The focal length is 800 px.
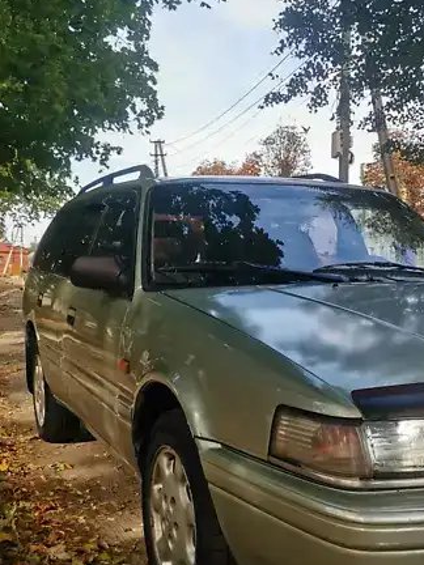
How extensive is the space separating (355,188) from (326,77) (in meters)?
12.8

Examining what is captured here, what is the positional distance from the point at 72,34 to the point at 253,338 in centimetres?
1171

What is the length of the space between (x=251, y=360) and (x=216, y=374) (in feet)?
0.61

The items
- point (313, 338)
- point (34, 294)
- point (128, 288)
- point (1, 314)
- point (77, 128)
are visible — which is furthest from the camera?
point (1, 314)

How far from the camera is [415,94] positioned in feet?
51.1

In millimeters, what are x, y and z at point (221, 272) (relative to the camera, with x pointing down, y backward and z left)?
(-40, -3460, -44)

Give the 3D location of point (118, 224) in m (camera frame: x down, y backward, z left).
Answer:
(-0.29, -4.19, 0.48)

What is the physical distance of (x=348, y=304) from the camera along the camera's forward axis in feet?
9.57

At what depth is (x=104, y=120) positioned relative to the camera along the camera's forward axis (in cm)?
1570

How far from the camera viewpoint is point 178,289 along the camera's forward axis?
11.1 ft

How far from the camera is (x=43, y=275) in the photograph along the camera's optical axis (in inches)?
229

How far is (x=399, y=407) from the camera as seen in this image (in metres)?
2.11

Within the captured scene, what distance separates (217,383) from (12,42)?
9997 mm

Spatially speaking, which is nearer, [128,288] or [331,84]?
[128,288]

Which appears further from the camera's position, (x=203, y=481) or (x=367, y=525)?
(x=203, y=481)

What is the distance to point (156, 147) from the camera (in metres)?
55.4

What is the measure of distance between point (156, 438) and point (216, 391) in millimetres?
544

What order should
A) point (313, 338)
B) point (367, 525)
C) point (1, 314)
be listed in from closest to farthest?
point (367, 525) < point (313, 338) < point (1, 314)

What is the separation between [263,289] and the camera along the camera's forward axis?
10.5ft

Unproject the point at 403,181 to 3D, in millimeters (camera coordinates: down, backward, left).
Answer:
(-5641, -44634, -10712)

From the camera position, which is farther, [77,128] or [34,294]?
[77,128]

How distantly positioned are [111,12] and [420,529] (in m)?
11.9

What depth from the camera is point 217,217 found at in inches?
147
